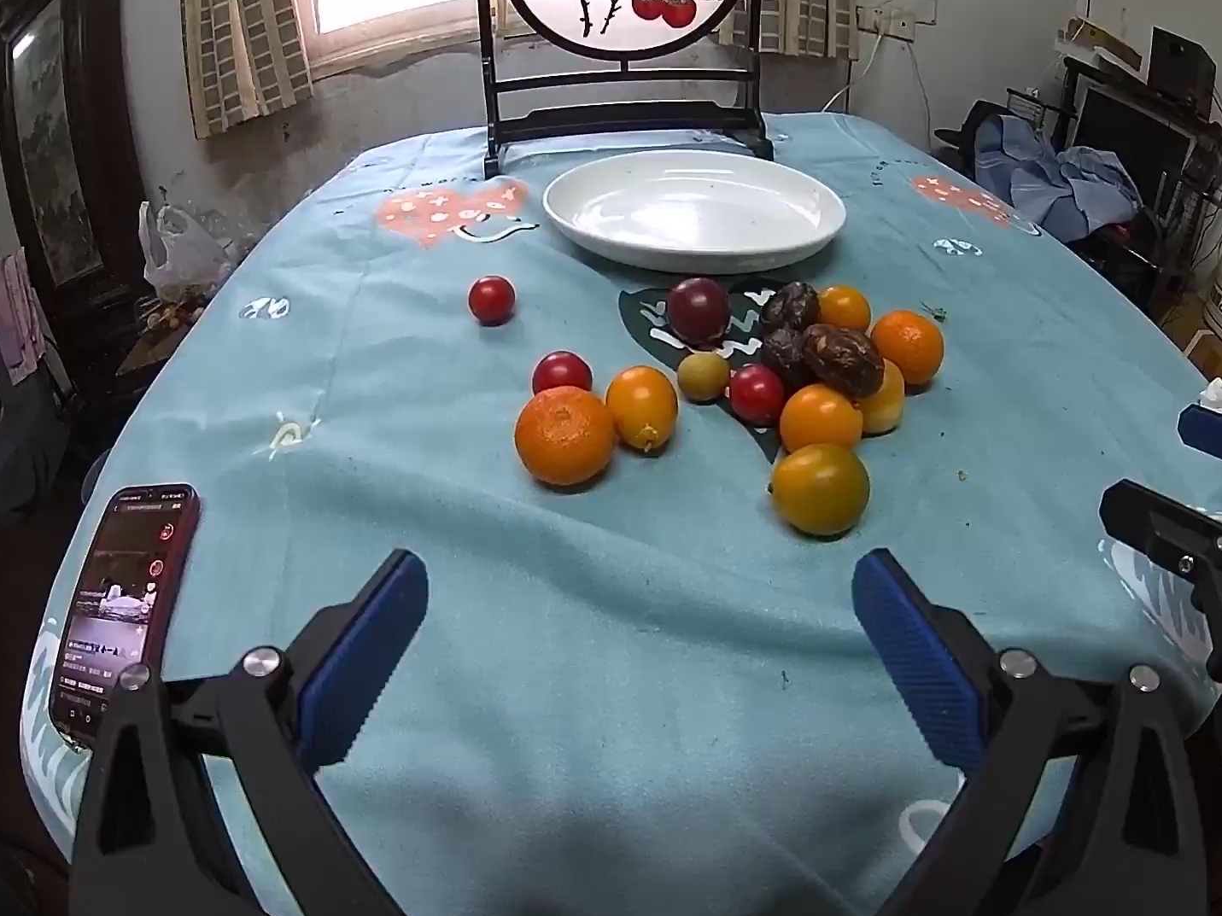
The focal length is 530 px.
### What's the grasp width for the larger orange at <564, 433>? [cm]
The larger orange at <564, 433> measures 4.4 centimetres across.

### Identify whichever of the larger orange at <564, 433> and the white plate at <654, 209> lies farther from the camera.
Of the larger orange at <564, 433> and the white plate at <654, 209>, the one sitting further away is the white plate.

